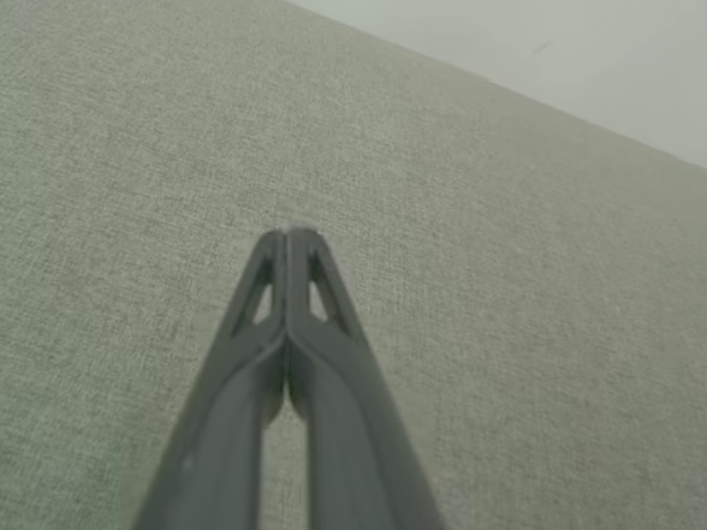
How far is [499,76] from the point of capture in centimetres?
64.7

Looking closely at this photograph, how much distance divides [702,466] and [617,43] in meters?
0.512

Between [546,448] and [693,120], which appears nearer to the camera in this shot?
[546,448]

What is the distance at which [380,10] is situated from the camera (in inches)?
23.54

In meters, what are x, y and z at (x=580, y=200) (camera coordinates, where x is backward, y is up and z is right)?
(-0.350, 0.038, 0.130)

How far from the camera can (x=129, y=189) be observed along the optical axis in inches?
8.32

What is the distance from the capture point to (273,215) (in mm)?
232

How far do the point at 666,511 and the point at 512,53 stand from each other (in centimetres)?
51.9

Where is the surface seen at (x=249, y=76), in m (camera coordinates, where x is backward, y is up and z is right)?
(-0.297, 0.100, -0.055)

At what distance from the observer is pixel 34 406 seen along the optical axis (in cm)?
15.2

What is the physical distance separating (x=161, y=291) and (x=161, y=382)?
0.108 feet

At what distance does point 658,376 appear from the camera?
0.878ft

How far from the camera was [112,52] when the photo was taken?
0.265 m

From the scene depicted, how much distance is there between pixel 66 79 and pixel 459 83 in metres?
0.287

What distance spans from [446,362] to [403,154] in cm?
12.4

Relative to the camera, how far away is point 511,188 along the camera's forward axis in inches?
12.83

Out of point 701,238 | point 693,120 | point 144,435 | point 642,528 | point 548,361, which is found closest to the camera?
point 144,435

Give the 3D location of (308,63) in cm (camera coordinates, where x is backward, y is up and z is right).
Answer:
(-34.0, 12.1, -2.7)

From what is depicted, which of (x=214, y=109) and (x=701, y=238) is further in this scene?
(x=701, y=238)

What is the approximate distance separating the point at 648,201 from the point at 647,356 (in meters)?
0.159

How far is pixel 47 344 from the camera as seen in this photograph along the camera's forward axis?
16.3 cm

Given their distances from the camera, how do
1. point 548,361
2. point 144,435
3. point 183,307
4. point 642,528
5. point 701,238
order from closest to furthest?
point 144,435
point 183,307
point 642,528
point 548,361
point 701,238

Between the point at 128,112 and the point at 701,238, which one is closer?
the point at 128,112
